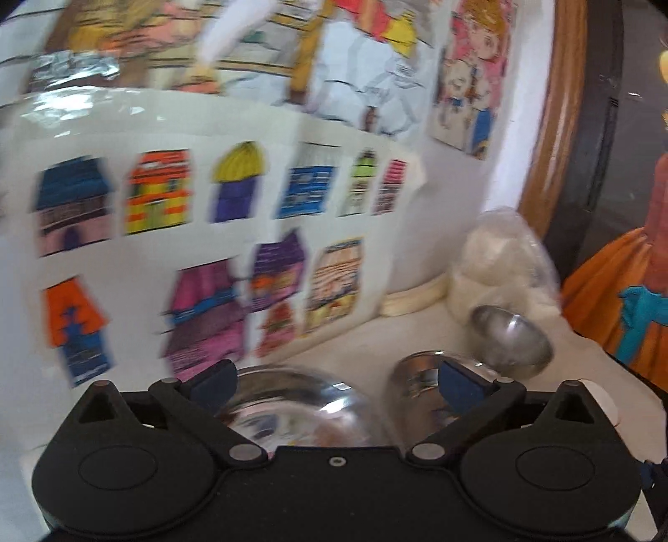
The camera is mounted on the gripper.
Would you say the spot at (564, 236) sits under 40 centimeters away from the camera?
no
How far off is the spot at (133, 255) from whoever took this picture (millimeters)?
156 millimeters
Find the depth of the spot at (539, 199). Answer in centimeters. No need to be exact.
51 centimeters
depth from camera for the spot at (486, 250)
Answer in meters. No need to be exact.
0.39 meters
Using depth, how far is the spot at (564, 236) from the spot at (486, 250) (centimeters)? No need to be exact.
49 centimeters
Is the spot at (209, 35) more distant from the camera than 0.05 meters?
yes
